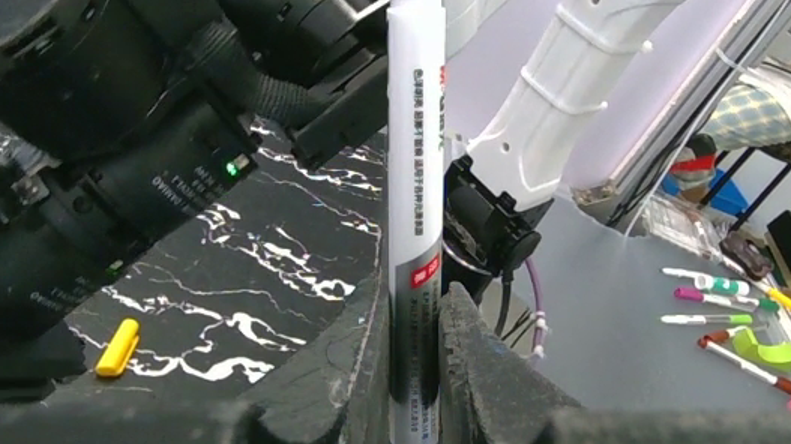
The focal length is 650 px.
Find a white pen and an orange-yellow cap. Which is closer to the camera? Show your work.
White pen: at (418, 135), depth ~ 11.3 cm
Orange-yellow cap: at (114, 347), depth ~ 41.0 cm
Compare the depths: 11.3 < 41.0
Answer: white pen
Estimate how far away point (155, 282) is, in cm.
47.3
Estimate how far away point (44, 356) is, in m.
0.230
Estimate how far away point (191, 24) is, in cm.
18.7
